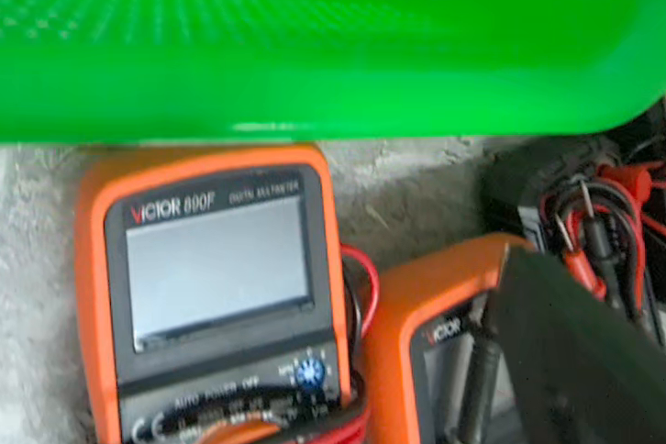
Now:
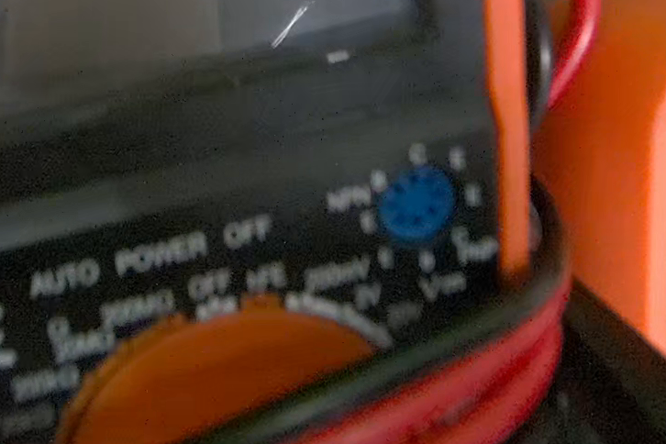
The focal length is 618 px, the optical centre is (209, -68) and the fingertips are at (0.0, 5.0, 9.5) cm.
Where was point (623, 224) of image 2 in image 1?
[394, 389]
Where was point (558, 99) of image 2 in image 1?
[366, 329]
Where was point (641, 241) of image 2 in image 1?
[401, 396]
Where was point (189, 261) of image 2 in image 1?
[229, 395]
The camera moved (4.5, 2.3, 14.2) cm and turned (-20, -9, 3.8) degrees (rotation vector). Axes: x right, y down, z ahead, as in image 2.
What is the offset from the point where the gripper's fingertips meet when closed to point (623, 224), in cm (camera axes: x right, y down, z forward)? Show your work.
Match in image 1: (394, 389)
Lens distortion: small
With the camera's turn undone = (394, 389) rotated by (20, 9, -3.8) degrees = (486, 117)
Disparity in x = 486 − 623 = -137 px
Pixels from centre = 486 − 209 = 277 px
Depth = (focal length × move right − pixels from centre × move ahead) / disparity = (618 × 4.5 − 277 × 14.2) / (-137) = (2781 − 3933.4) / (-137) = -1152.4 / (-137) = 8.4 cm
Right of the camera ≈ 5.7 cm
Down from the camera ≈ 3.7 cm
From the fingertips = (right, down, depth) − fingertips = (5.7, 3.7, 8.4) − (0.0, 5.0, 9.5) = (5.7, -1.3, -1.1) cm
Between the fingers? no
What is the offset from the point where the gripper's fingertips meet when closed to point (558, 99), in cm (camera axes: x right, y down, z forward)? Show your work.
Match in image 1: (366, 329)
Lens distortion: small
With the camera's turn undone = (366, 329) rotated by (20, 9, -3.8) degrees = (462, 71)
Disparity in x = 462 − 558 = -96 px
Pixels from centre = 462 − 209 = 253 px
Depth = (focal length × move right − pixels from centre × move ahead) / disparity = (618 × 4.5 − 253 × 14.2) / (-96) = (2781 − 3592.6) / (-96) = -811.6 / (-96) = 8.5 cm
Right of the camera ≈ 4.8 cm
Down from the camera ≈ 2.1 cm
From the fingertips = (right, down, depth) − fingertips = (4.8, 2.1, 8.5) − (0.0, 5.0, 9.5) = (4.8, -2.9, -1.0) cm
Between the fingers? no
